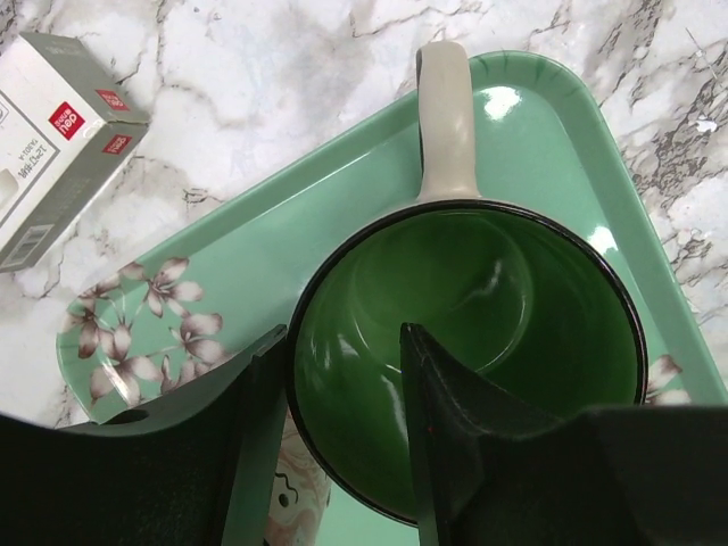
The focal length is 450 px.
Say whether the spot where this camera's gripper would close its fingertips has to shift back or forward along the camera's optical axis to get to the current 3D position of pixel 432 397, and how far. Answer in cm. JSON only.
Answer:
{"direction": "back", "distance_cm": 6.2}

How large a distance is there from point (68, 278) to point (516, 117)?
10.22 inches

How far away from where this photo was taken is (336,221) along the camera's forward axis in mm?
230

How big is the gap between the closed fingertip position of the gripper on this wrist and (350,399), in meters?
0.03

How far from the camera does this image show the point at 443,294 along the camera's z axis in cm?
19.8

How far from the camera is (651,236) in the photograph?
0.20 m

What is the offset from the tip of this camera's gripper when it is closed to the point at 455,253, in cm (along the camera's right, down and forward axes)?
(4.4, -2.9, 3.9)

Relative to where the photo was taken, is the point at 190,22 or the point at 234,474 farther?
the point at 190,22

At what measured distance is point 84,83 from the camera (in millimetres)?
207

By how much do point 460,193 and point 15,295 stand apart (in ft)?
0.90

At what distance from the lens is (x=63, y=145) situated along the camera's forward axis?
203 mm

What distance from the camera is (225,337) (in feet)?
0.82

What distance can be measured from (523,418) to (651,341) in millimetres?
199

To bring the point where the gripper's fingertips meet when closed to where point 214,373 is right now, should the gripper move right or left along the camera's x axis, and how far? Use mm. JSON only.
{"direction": "left", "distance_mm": 27}

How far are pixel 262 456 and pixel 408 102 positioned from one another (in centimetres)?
16.4

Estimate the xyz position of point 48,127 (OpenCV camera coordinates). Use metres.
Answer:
(-0.146, -0.069, 0.202)

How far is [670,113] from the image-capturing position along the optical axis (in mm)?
209

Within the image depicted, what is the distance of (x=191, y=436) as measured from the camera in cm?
6.3

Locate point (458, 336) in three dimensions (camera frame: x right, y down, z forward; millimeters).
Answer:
(40, 25, 196)

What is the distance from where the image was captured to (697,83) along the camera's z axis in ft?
0.67

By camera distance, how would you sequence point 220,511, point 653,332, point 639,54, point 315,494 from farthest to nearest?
point 653,332 → point 639,54 → point 315,494 → point 220,511

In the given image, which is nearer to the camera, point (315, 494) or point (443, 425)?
point (443, 425)

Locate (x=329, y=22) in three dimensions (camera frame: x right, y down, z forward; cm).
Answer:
(-1.9, -12.4, 21.4)

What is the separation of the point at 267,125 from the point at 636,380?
195 millimetres

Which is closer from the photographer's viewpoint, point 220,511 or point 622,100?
point 220,511

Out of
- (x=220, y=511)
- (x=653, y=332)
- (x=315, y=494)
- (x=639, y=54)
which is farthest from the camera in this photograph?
(x=653, y=332)

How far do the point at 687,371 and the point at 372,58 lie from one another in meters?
0.23
